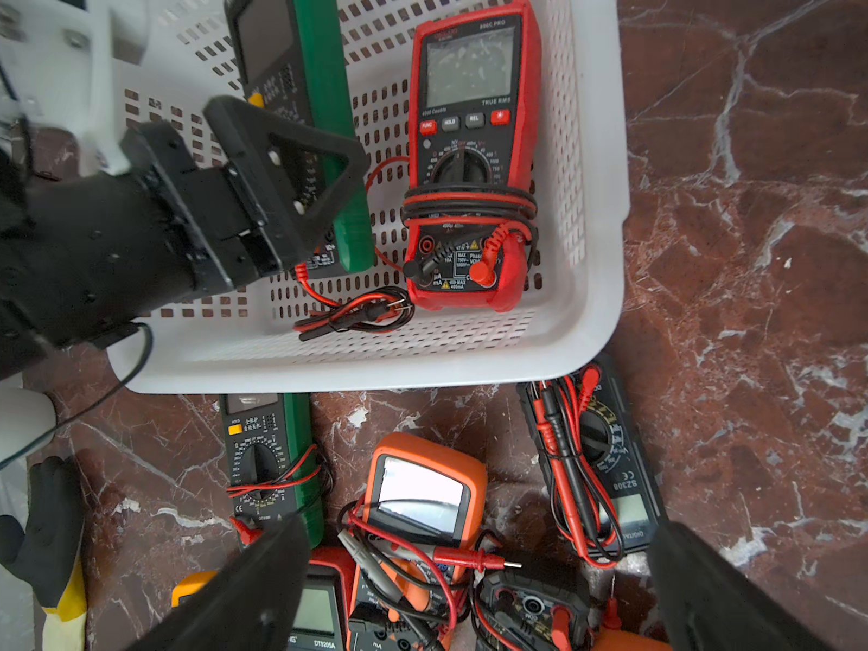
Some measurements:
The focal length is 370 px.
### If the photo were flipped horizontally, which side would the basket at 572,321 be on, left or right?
left

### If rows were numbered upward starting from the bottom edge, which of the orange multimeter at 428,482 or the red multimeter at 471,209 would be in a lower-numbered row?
the orange multimeter

